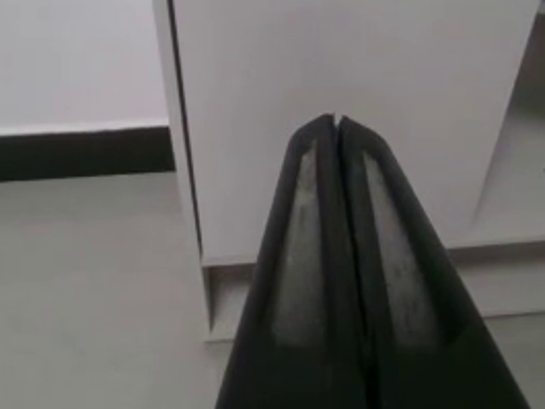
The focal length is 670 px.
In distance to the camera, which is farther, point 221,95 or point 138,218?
point 138,218

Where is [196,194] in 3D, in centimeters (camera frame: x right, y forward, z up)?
(-5.7, 50.6, 0.8)

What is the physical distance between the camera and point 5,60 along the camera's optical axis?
0.722 meters

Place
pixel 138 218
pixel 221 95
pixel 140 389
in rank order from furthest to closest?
1. pixel 138 218
2. pixel 140 389
3. pixel 221 95

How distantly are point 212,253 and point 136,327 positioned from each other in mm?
196

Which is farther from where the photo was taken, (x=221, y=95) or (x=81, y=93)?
(x=81, y=93)

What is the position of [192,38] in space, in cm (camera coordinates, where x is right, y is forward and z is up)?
(-4.9, 40.4, 10.1)

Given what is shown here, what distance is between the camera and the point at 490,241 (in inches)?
24.24

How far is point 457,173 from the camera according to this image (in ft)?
1.748

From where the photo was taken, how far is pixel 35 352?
0.690 meters

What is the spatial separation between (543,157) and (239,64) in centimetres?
39.4

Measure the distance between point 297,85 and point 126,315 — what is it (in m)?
0.378

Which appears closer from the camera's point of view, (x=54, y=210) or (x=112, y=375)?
(x=112, y=375)

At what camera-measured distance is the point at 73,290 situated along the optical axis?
0.736 m

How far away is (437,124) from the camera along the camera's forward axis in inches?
19.31

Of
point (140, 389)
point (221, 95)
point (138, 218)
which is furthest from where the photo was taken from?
point (138, 218)

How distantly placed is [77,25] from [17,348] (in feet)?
1.105

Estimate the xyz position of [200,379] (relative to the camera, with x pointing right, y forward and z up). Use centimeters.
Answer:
(-7.1, 67.2, -17.1)

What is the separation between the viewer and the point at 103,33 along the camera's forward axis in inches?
27.92

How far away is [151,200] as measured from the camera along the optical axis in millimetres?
817

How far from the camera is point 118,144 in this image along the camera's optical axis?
810 millimetres

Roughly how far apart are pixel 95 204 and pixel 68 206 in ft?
0.103

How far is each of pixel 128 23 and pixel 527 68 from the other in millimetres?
452
